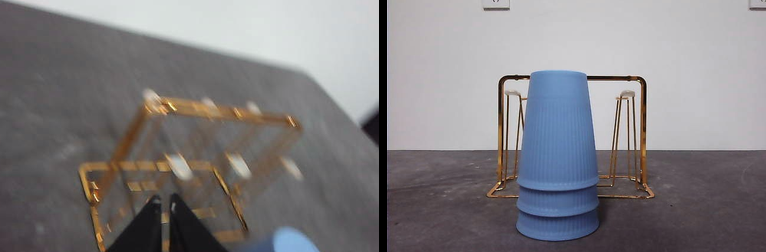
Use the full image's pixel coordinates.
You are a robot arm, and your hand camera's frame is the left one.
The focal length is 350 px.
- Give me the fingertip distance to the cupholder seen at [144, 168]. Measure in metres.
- 0.388 meters
